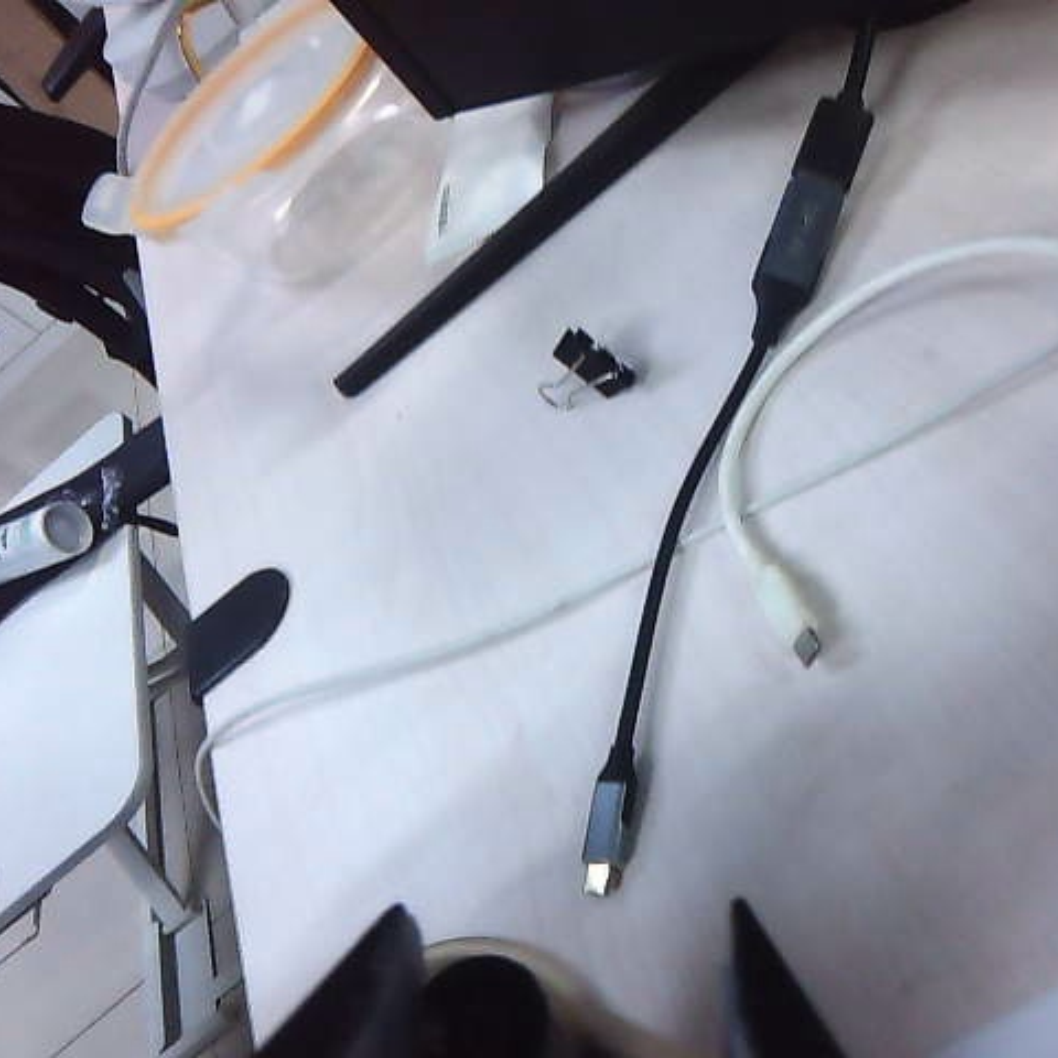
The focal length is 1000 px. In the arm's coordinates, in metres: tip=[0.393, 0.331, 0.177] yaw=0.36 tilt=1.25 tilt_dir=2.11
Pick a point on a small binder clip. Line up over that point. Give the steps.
Small binder clip: at (587, 366)
Where the gripper would land: below the image
Gap right in the image ≈ -0.087 m
Gap up in the image ≈ 0.222 m
Image right, in the arm's axes = (cos(yaw), sin(yaw)) = (cos(0.36), sin(0.36)) = (0.936, 0.352)
Image up, in the arm's axes = (-sin(yaw), cos(yaw)) = (-0.352, 0.936)
Move = gap right × image right + gap up × image up = -0.087 × (0.936, 0.352) + 0.222 × (-0.352, 0.936) = (-0.160, 0.177) m
Goal = tip + move = (0.393, 0.331) + (-0.160, 0.177) = (0.233, 0.508) m
Distance to move = √((-0.160)² + 0.177²) = 0.239 m
Lined up before the move (within 0.02 m)? 0.239 ≥ 0.02, so no
